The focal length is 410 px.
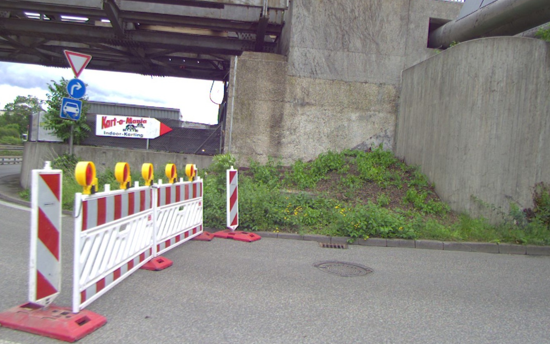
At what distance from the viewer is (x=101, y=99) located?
24099 millimetres

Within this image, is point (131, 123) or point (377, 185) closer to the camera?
point (377, 185)

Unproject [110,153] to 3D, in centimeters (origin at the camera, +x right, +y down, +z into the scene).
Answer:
(-513, -55, 1226)

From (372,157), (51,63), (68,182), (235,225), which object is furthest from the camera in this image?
(51,63)

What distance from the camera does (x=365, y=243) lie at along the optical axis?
7.77m

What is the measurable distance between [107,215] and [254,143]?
8.95 meters

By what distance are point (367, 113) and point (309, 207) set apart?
5521 mm

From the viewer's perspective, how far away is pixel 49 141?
12.5 meters

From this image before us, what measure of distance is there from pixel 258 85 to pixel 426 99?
480 cm

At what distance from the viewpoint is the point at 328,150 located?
38.1 ft

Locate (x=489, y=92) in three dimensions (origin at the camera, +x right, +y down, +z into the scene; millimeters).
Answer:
(4768, -1720, 9633)

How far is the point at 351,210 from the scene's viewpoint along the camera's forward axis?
8.03 metres

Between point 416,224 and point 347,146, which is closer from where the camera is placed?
point 416,224

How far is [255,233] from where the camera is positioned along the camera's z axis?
7.79m

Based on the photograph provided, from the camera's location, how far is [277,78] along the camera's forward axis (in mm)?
12762

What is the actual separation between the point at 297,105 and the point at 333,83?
129 centimetres

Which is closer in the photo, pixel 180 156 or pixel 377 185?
pixel 377 185

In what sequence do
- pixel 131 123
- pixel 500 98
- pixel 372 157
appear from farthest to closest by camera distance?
pixel 131 123 → pixel 372 157 → pixel 500 98

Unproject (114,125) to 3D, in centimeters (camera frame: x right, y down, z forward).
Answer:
(-503, -141, 1233)

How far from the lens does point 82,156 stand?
39.8 ft

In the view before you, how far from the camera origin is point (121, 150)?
1231cm

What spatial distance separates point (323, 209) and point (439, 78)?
484 centimetres

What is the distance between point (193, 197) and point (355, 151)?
253 inches
